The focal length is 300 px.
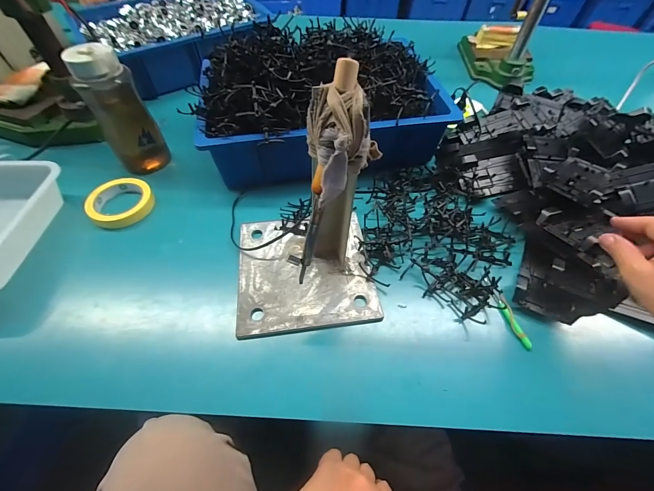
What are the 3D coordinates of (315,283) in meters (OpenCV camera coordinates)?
(-0.017, 0.056, 0.427)

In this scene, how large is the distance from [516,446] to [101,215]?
1.06 meters

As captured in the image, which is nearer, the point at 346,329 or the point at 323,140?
the point at 323,140

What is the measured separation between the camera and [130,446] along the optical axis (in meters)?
0.30

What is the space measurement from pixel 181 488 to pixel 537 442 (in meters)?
0.85

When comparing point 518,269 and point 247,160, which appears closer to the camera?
point 518,269

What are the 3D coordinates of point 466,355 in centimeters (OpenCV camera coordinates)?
(18.8, 14.9, 39.9)

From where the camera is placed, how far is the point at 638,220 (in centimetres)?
32.6

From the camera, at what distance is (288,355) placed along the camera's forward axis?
0.38 metres

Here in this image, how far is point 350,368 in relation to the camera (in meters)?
0.38

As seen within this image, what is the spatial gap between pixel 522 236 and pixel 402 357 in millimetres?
285

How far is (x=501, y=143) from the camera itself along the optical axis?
0.56m

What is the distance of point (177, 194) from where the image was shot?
26.16 inches

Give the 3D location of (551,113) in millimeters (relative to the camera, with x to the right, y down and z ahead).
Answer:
(463, -271, 610)

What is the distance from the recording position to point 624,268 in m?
0.32

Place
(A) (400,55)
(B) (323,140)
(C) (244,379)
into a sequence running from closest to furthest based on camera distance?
1. (B) (323,140)
2. (C) (244,379)
3. (A) (400,55)

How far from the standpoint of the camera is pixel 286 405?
368 millimetres

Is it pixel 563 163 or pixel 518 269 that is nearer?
pixel 518 269

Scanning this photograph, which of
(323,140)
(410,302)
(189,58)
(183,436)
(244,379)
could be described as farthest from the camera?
(189,58)

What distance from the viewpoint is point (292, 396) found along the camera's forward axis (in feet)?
1.22

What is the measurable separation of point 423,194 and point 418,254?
0.460ft

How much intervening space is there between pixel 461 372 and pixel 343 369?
6.19 inches

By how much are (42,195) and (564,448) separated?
1178mm
